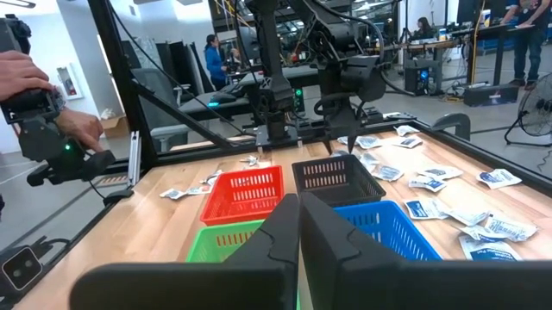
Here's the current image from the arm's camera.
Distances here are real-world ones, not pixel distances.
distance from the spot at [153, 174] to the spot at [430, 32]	3.76 metres
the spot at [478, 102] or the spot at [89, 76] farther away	the spot at [89, 76]
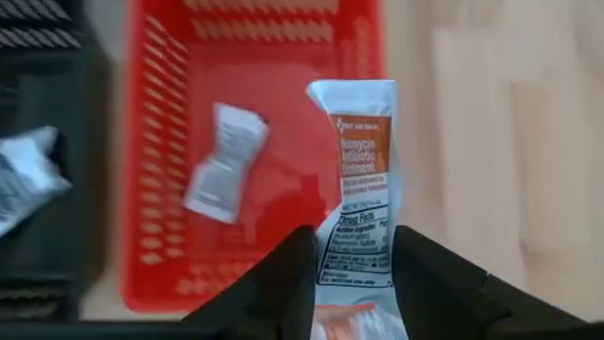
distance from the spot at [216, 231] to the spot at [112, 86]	0.10 metres
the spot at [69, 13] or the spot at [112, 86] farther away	the spot at [112, 86]
